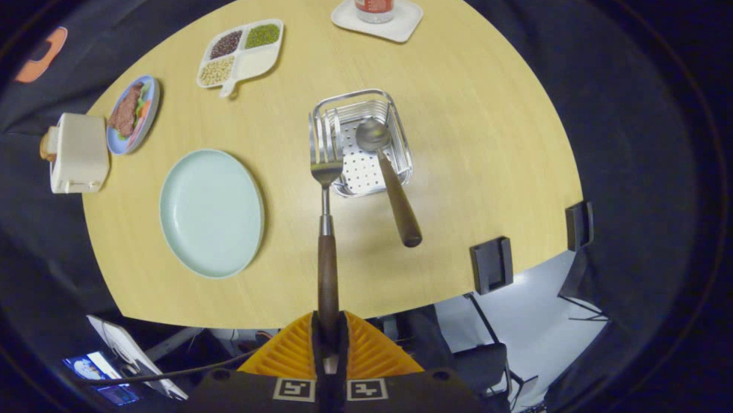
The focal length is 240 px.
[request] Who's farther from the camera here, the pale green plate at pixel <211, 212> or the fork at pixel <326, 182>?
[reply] The pale green plate is the farther one.
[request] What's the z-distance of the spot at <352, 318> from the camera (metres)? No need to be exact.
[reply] It's about 0.13 metres away.
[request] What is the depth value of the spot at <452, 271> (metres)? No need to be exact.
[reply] Close to 0.30 metres.
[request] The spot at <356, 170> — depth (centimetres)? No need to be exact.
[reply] It's roughly 29 centimetres from the lens.
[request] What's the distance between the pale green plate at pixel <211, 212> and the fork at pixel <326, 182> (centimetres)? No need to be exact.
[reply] Somewhere around 24 centimetres.
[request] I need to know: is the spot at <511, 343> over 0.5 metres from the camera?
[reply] yes
